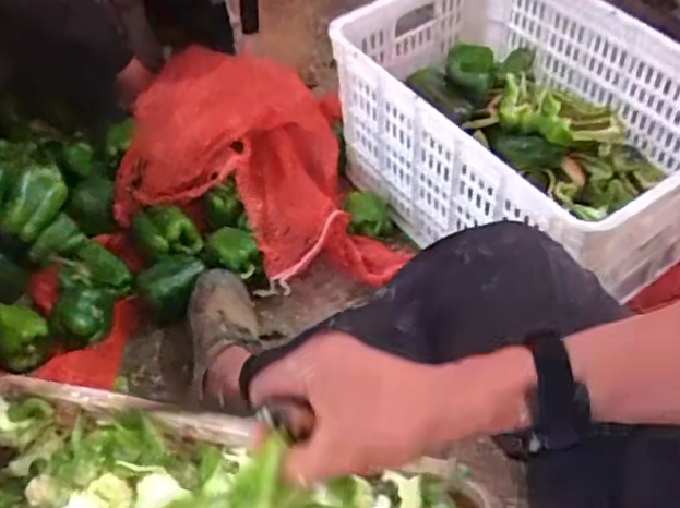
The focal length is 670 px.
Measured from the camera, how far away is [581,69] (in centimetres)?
102.7

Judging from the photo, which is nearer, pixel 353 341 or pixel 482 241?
pixel 353 341

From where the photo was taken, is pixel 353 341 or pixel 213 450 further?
pixel 213 450

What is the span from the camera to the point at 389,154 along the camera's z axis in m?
1.015

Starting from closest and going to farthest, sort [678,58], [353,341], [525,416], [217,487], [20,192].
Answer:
[525,416], [353,341], [217,487], [678,58], [20,192]

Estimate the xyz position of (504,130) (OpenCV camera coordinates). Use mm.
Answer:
(253, -189, 1026)

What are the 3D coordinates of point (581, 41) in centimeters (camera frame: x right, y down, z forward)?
(36.3, -31.8, 100.7)

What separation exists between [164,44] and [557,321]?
3.902 ft

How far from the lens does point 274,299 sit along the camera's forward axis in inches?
40.13

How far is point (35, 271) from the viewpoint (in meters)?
1.061

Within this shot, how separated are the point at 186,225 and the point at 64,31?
415 mm

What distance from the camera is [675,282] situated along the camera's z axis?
1.001 meters

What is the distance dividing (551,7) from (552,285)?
0.605 m

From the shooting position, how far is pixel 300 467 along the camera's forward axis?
1.366 feet

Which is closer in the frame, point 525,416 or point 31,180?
point 525,416

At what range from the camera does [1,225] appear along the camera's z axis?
40.90 inches

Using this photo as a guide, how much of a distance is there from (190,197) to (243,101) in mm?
180

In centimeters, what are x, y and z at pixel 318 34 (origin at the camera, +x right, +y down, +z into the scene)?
(-4.3, -43.9, 136.2)

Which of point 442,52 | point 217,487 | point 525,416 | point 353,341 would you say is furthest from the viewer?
point 442,52

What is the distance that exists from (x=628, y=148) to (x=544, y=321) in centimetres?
52.0

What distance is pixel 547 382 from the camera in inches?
15.51

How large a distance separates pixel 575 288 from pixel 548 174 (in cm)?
45.1

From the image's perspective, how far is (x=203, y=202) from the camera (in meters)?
1.096
